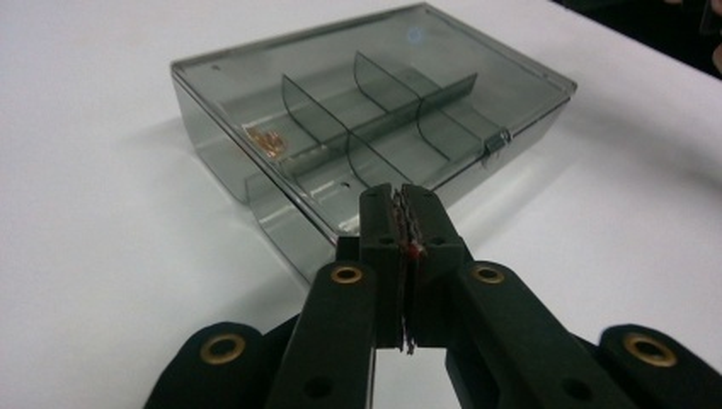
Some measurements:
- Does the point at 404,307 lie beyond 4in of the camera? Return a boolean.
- False
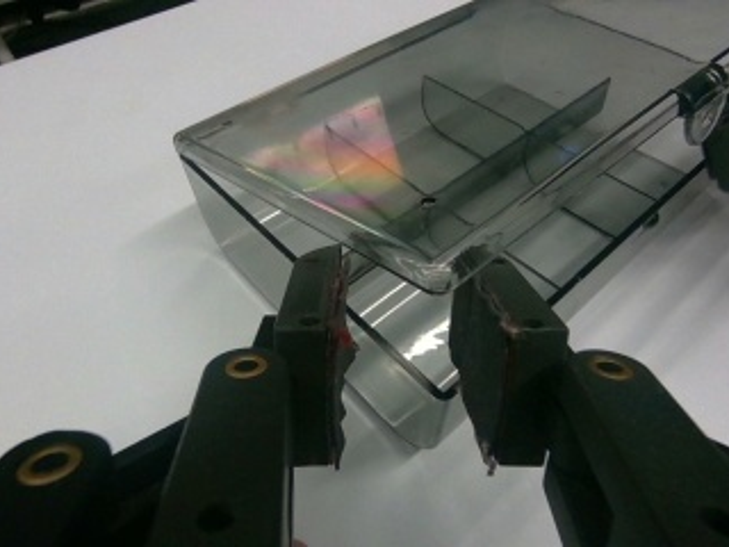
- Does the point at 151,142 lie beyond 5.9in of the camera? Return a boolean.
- True
